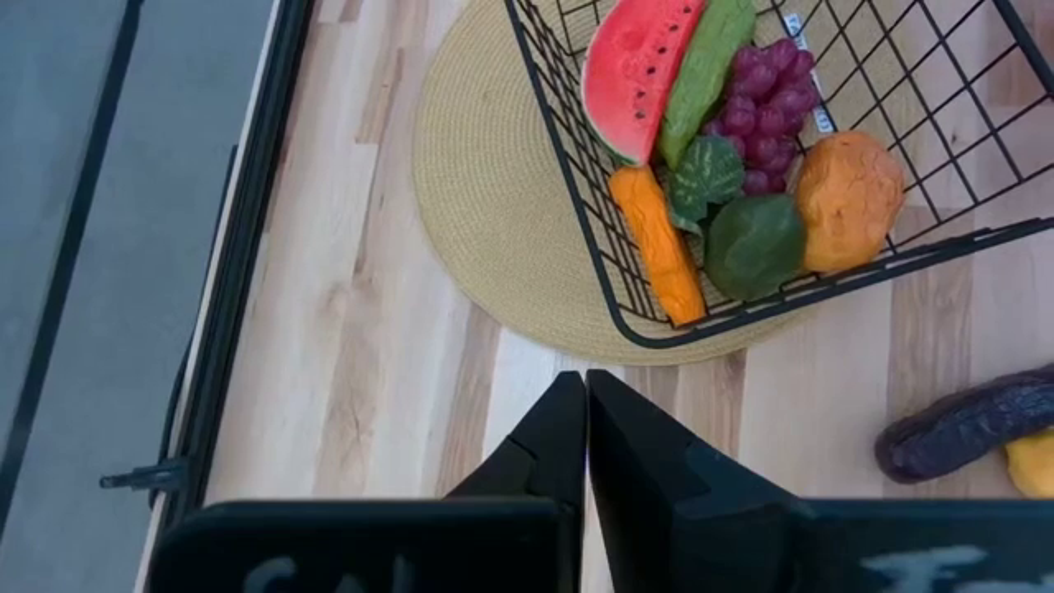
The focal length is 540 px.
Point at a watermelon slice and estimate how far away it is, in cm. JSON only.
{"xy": [643, 38], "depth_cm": 36.3}
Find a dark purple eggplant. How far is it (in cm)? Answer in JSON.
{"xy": [997, 412], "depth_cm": 30.1}
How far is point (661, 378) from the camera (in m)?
0.373
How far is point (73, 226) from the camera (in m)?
1.634
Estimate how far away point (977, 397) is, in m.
0.310
